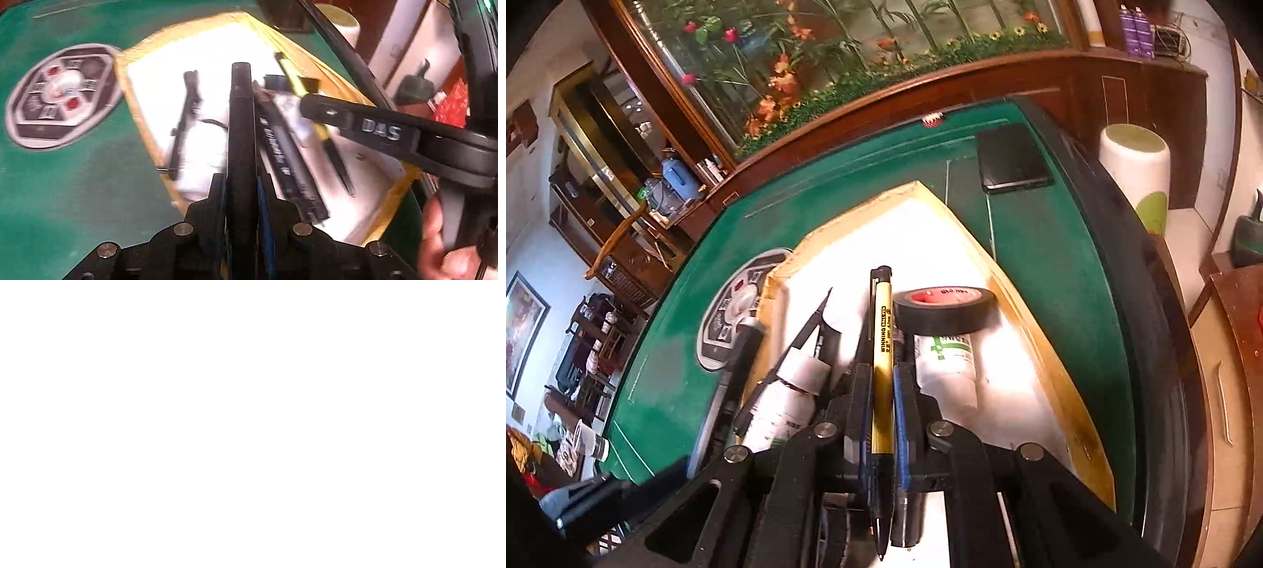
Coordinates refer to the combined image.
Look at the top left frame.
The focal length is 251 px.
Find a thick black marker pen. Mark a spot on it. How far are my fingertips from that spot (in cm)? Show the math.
Where the fingertips would meet: pixel (238, 180), depth: about 13.1 cm
Thick black marker pen: pixel (240, 144), depth: about 12.9 cm
Forward = object depth - fingertip depth = 12.9 - 13.1 = -0.2 cm
Right of the fingertips: about 0.1 cm
Down from the fingertips: about -2.0 cm
Total distance = sqrt(forward^2 + right^2 + down^2) = sqrt((-0.2)^2 + 0.1^2 + (-2.0)^2) = 2.0 cm
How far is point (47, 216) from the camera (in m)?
0.163
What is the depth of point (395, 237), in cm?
18.3
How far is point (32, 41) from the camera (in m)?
0.333
